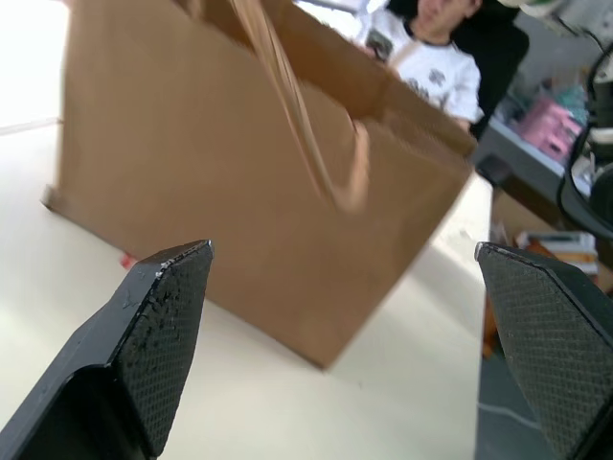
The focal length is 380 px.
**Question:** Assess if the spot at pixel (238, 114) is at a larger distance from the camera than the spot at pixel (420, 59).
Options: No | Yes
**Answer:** No

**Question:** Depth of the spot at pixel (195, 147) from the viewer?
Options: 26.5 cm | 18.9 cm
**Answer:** 18.9 cm

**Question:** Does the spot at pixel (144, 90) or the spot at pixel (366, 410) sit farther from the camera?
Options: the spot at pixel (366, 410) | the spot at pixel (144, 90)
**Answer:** the spot at pixel (366, 410)

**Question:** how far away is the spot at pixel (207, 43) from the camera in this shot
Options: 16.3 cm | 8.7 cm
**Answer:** 16.3 cm

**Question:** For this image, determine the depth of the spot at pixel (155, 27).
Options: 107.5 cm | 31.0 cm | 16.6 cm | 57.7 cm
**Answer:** 16.6 cm

